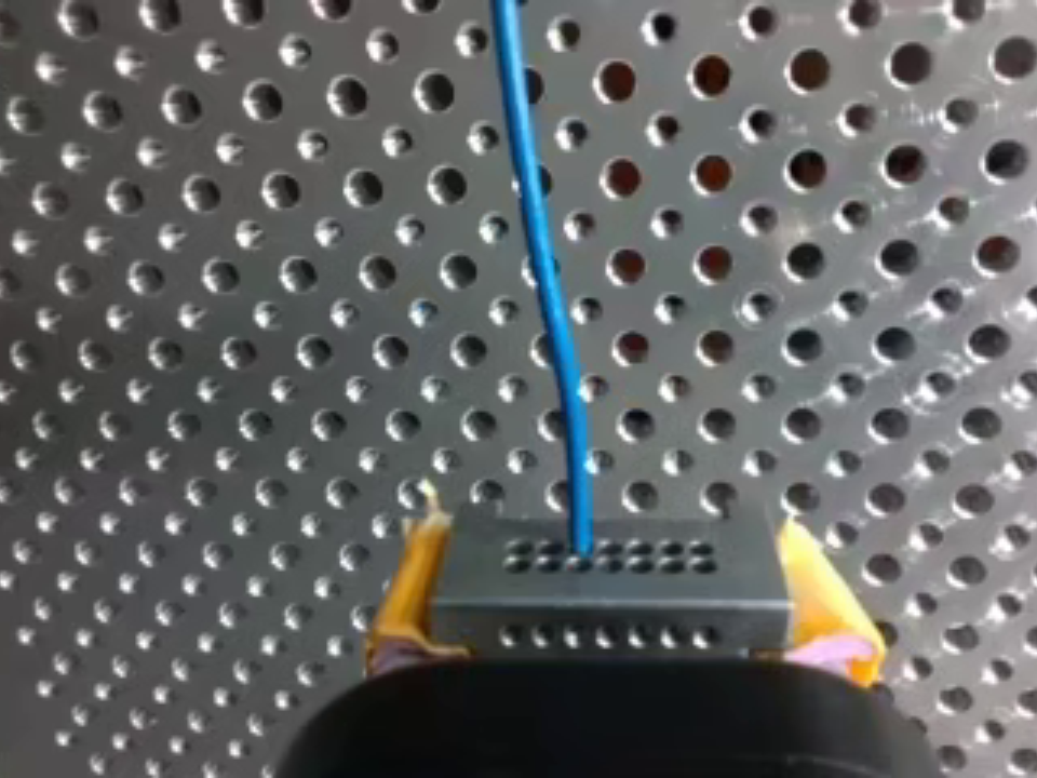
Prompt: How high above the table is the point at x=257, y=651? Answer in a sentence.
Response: Its height is 0.000 m.

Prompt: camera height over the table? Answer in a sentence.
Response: It's 0.218 m up.

